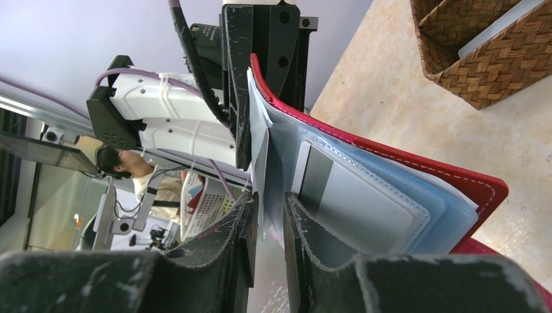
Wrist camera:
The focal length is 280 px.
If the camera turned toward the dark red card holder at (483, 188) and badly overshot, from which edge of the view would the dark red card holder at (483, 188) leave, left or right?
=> Left
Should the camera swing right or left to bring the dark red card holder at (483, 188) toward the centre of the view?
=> Right
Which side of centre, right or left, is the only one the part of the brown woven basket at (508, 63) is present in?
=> Right
